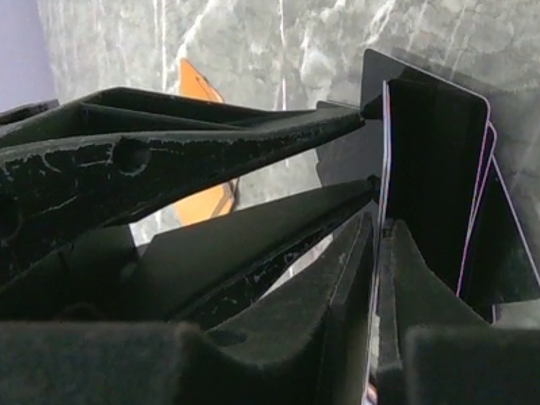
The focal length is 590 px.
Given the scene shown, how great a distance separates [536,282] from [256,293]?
0.255 ft

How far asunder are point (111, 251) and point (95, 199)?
0.057 m

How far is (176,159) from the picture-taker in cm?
14.7

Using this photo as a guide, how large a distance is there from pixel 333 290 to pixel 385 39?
0.114 metres

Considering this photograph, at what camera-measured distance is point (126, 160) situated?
0.454 ft

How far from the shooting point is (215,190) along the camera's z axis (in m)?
0.340

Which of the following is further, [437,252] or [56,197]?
[437,252]

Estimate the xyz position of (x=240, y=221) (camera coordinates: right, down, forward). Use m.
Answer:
(-0.009, 0.006, 0.194)

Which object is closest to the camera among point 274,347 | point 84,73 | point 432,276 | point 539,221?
point 274,347

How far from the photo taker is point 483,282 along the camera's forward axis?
16.4cm

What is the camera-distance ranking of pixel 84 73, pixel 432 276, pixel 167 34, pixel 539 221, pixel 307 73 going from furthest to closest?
pixel 84 73
pixel 167 34
pixel 307 73
pixel 539 221
pixel 432 276

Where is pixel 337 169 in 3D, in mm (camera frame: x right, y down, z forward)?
(26, -12, 224)

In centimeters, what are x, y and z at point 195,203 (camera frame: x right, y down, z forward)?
(-4.3, 0.0, 37.4)

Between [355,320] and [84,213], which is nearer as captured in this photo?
[355,320]

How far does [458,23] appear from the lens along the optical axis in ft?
0.509

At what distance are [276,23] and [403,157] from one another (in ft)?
0.325

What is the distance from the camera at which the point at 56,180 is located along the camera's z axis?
0.410 ft

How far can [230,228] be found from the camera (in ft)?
0.630

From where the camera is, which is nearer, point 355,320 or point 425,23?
point 355,320

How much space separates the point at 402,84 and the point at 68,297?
10.5 centimetres

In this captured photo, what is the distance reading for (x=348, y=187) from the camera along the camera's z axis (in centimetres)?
19.1

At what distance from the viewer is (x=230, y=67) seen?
29.1 cm

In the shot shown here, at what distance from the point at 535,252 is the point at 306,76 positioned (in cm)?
11.8
